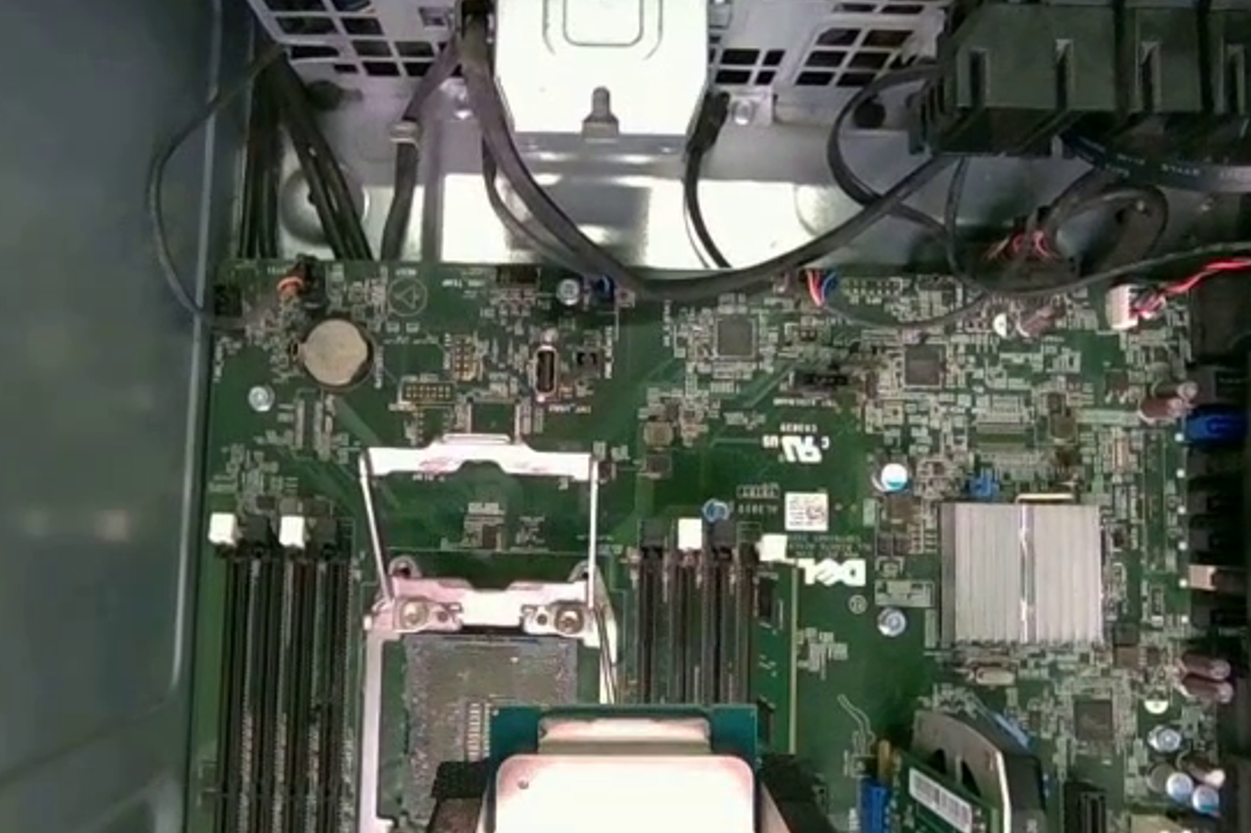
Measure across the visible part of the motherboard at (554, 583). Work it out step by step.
True size ≈ 30.0 cm
Endpoints: (201, 565), (1188, 616)
Size in the image = √((1188 - 201)² + (616 - 565)²) = 988 px
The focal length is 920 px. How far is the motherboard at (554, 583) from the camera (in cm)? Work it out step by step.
Depth = focal length · true size / size in the image = 920 · 30.0 / 988 = 27.9 cm
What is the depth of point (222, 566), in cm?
27.8
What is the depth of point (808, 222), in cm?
30.0
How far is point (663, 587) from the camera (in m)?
0.272
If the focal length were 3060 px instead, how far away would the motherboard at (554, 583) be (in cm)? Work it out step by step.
Depth = focal length · true size / size in the image = 3060 · 30.0 / 988 = 92.9 cm
